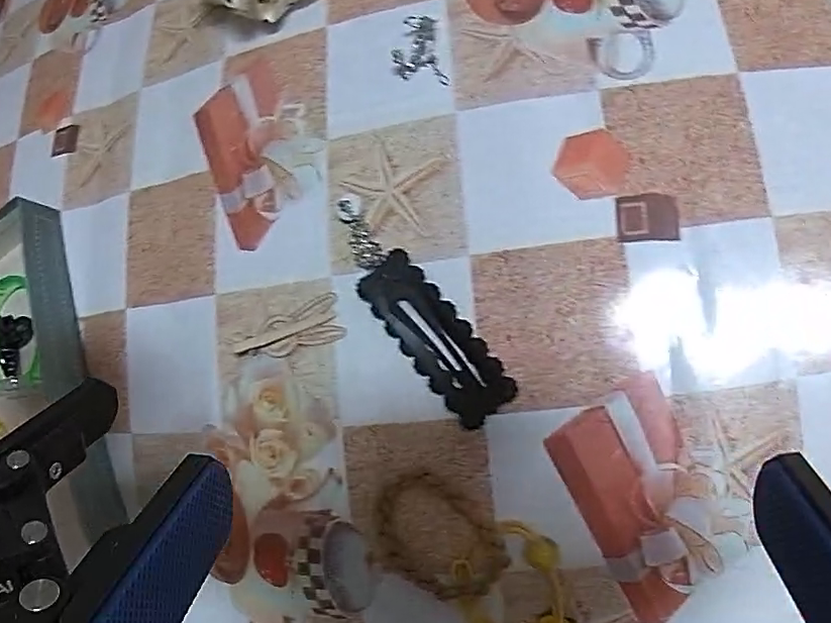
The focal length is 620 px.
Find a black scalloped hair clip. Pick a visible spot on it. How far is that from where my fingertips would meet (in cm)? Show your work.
Where the fingertips would meet: at (496, 456), depth ≈ 12.9 cm
Black scalloped hair clip: at (437, 340), depth ≈ 25.7 cm
Ahead = object depth - fingertip depth = 25.7 - 12.9 = 12.8 cm
Right of the fingertips ≈ -2.3 cm
Down from the fingertips ≈ -1.3 cm
Total distance = √(ahead² + right² + down²) = √(12.8² + (-2.3)² + (-1.3)²) = 13.1 cm
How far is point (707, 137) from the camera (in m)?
0.251
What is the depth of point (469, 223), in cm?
26.5
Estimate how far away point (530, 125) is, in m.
0.267
